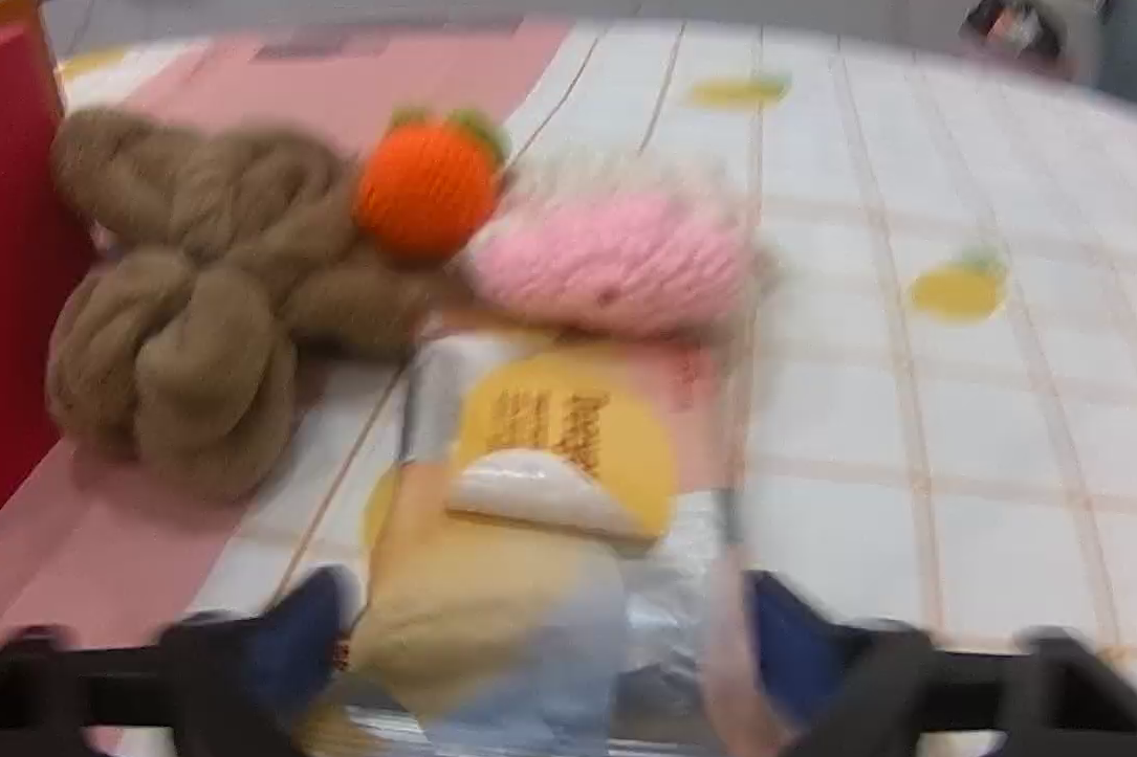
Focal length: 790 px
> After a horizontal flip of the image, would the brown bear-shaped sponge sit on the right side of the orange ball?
yes
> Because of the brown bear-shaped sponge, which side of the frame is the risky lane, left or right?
left
